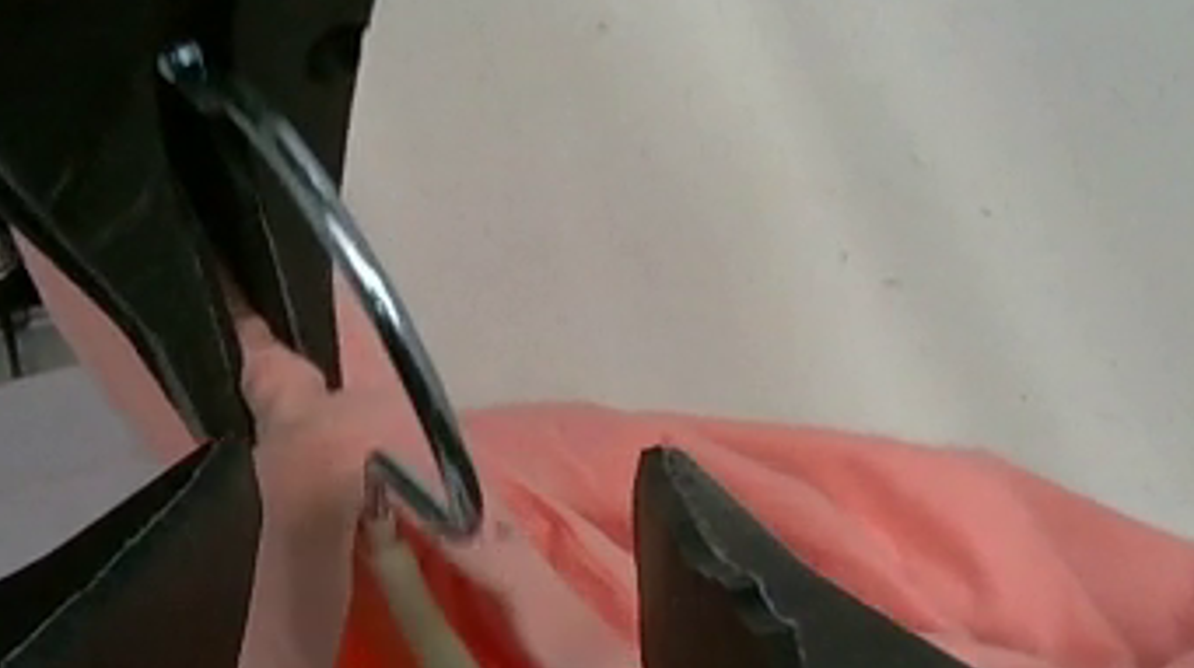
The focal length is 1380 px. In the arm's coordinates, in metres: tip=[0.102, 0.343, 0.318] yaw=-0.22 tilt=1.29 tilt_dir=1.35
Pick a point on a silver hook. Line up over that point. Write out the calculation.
Silver hook: at (456, 515)
Going straight down, the gripper lands at: (453, 535)
Offset right in the picture ≈ 0.001 m
Offset up in the picture ≈ 0.002 m
Picture right, in the arm's axes = (cos(yaw), sin(yaw)) = (cos(-0.22), sin(-0.22)) = (0.976, -0.218)
Picture up, in the arm's axes = (-sin(yaw), cos(yaw)) = (0.218, 0.976)
Move = offset right * picture right + offset up * picture up = 0.001 * (0.976, -0.218) + 0.002 * (0.218, 0.976) = (0.001, 0.002) m
Target = tip + move = (0.102, 0.343) + (0.001, 0.002) = (0.103, 0.345) m
Length of the move = sqrt(0.001^2 + 0.002^2) = 0.002 m
Lined up already (within 0.02 m)? 0.002 < 0.02, so yes
